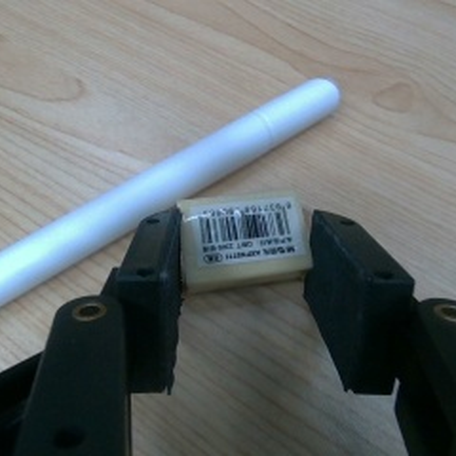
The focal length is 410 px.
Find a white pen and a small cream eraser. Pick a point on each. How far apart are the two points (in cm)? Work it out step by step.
White pen: pixel (88, 223), depth ≈ 10.8 cm
Small cream eraser: pixel (242, 242), depth ≈ 10.4 cm
Gap across the image ≈ 4.0 cm
Depth gap = 10.8 − 10.4 = 0.4 cm
Total distance = √(gap across the image² + depth gap²) = √(4.0² + 0.4²) = 4.0 cm
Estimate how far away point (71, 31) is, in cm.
15.3
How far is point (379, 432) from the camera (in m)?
0.097
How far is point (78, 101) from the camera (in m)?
0.139
